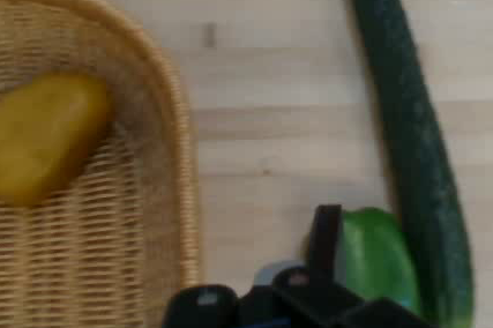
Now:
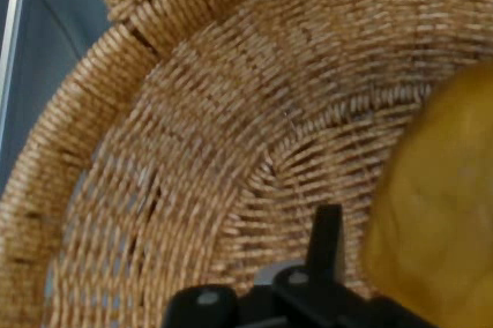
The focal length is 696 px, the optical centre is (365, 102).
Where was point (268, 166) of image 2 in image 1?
out of view
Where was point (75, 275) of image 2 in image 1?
out of view
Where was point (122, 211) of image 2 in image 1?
out of view
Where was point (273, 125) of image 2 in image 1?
out of view
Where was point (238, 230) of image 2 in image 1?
out of view
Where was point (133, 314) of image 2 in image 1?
out of view
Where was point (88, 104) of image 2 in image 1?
out of view
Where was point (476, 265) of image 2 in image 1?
[13, 158]
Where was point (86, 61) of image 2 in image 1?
out of view
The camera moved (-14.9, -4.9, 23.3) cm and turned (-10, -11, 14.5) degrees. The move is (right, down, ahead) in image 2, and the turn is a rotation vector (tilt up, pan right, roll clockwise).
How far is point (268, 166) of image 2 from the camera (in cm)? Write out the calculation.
Match in image 1: out of view, so can't triangulate
Estimated depth: about 27.9 cm
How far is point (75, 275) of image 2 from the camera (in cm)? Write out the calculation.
Match in image 1: out of view, so can't triangulate
Estimated depth: about 24.7 cm
